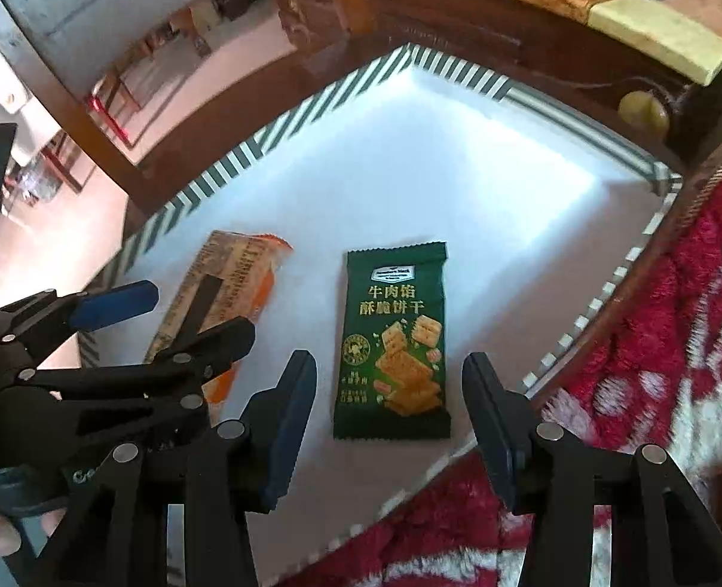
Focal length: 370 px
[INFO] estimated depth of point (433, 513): 0.154 m.
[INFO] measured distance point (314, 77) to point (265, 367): 0.290 m.
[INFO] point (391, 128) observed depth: 0.242 m.
